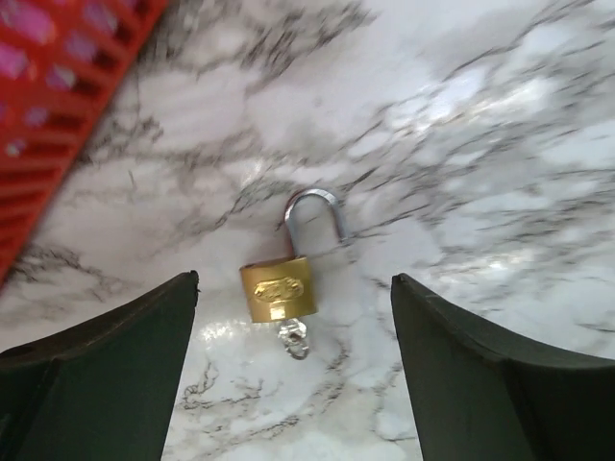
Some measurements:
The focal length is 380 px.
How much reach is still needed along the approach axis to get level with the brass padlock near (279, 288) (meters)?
0.024 metres
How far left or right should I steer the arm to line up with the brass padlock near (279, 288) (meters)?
0.010 metres to the left
